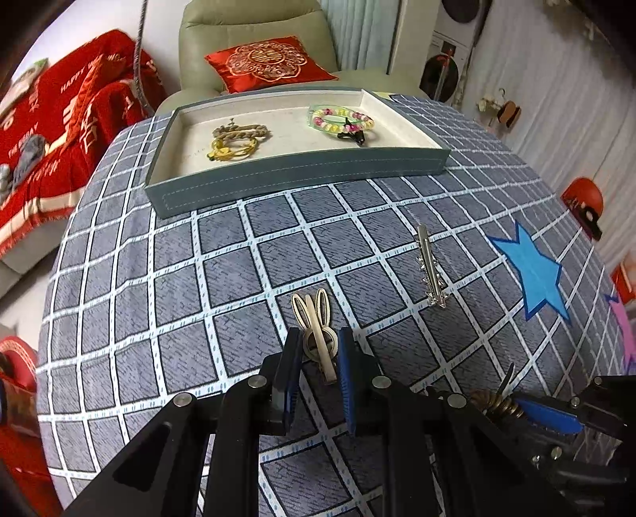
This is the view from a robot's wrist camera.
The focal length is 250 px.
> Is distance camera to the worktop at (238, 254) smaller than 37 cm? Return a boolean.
true
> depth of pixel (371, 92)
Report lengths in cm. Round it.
Roughly 31 cm.
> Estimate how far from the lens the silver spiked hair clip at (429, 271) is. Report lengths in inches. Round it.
Close to 6 in.
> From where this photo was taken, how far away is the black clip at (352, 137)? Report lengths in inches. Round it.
Maybe 10 in.
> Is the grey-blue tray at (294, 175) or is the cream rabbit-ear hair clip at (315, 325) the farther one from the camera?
That would be the grey-blue tray.
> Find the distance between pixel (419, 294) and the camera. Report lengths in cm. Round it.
15 cm or so.
